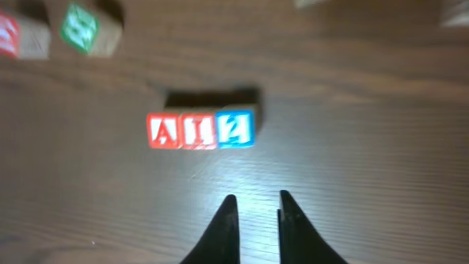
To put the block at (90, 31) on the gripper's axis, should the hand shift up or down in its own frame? Up.
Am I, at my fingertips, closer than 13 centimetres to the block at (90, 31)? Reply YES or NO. NO.
